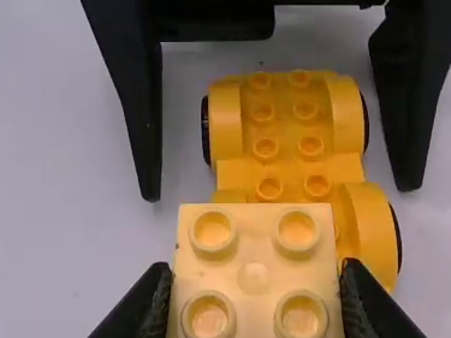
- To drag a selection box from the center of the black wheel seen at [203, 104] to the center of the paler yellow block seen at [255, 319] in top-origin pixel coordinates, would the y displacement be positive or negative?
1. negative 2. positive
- 2.
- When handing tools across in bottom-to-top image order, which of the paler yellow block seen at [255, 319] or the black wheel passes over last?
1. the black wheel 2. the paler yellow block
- 1.
